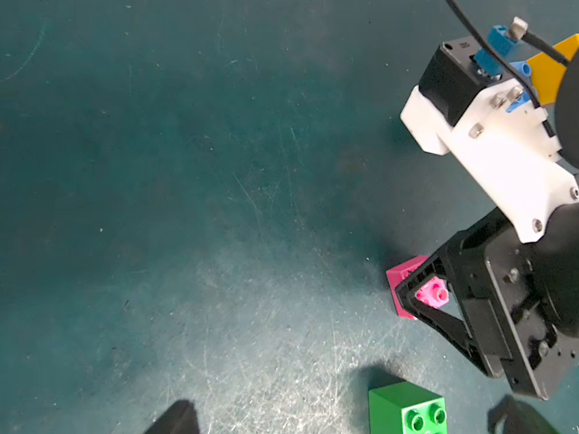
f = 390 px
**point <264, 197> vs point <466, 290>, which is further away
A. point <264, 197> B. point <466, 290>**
A.

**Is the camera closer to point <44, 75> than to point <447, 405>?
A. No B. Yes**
B.

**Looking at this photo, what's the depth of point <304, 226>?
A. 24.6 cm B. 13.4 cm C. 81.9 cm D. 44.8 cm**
A.

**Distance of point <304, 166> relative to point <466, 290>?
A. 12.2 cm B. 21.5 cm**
A.

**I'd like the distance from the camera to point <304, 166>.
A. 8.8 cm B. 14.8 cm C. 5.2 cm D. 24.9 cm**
D.

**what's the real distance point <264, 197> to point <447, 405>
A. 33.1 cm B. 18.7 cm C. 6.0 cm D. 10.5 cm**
B.

